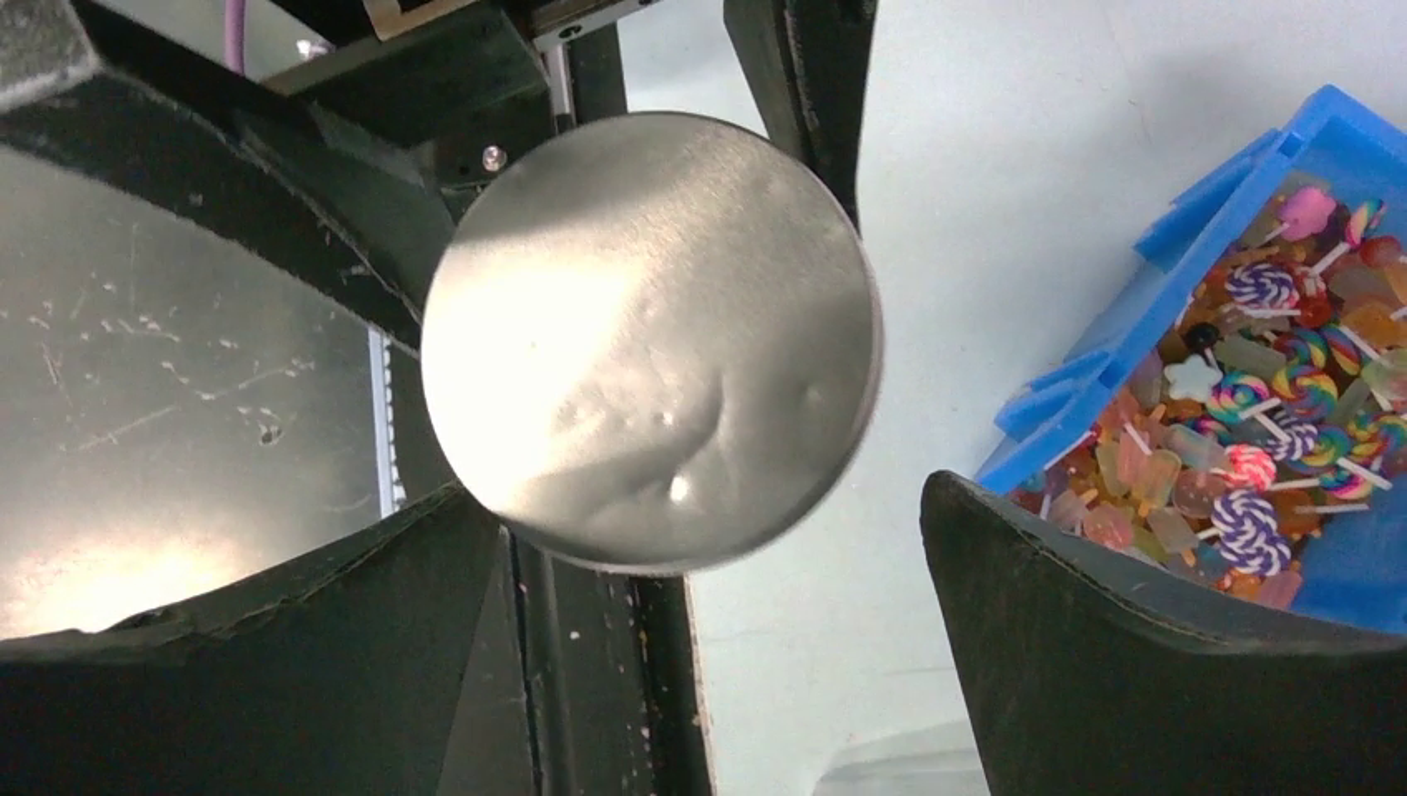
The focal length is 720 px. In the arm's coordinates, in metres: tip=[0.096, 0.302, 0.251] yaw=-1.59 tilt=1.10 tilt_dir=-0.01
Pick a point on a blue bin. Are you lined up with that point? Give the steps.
Blue bin: at (1336, 145)
Where the gripper would land if it went straight down: (706, 484)
Gap right in the image ≈ 0.277 m
Gap up in the image ≈ 0.162 m
Image right, in the arm's axes = (cos(yaw), sin(yaw)) = (cos(-1.59), sin(-1.59)) = (-0.019, -1.000)
Image up, in the arm's axes = (-sin(yaw), cos(yaw)) = (1.000, -0.019)
Move = gap right × image right + gap up × image up = 0.277 × (-0.019, -1.000) + 0.162 × (1.000, -0.019) = (0.157, -0.280) m
New position = tip + move = (0.096, 0.302) + (0.157, -0.280) = (0.253, 0.022) m
Length of the move = √(0.157² + (-0.280)²) = 0.321 m
Lined up (within 0.02 m)? 0.321 ≥ 0.02, so no
